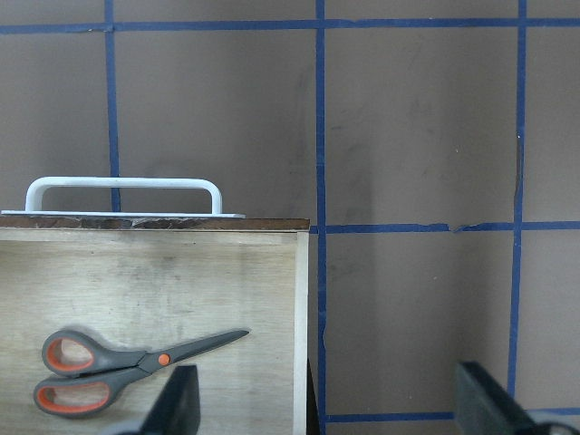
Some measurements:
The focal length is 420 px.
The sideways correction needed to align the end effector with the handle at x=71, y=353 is 219 mm to the left.
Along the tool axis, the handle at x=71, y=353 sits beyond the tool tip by 225 mm.
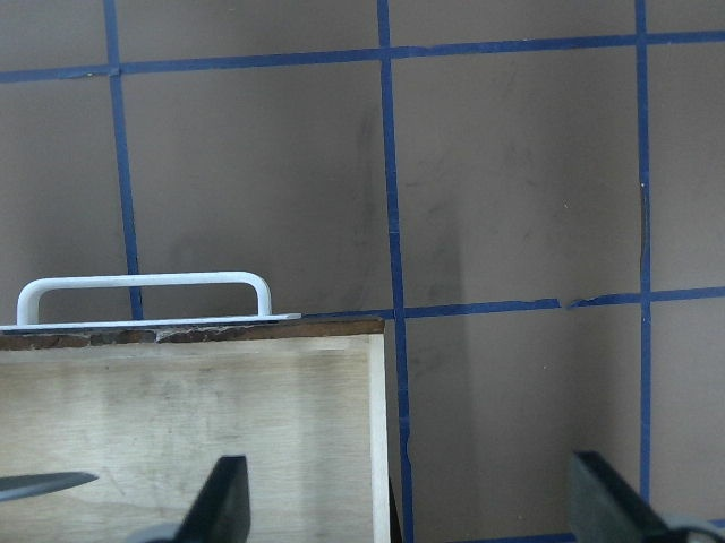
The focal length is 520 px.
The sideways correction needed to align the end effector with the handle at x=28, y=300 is 236 mm to the left.
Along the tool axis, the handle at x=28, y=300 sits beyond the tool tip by 191 mm.
